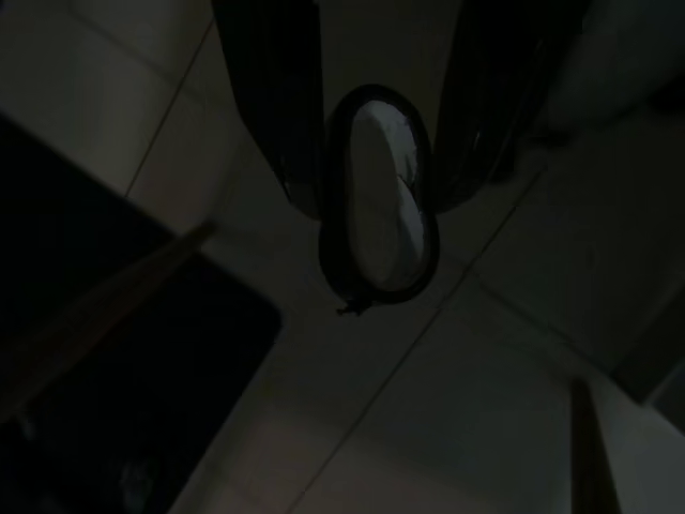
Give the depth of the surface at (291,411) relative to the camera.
Somewhere near 0.826 meters.

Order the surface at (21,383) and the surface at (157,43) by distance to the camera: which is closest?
Pretty sure it's the surface at (21,383).

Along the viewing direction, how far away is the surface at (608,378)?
I'd say 0.678 meters.

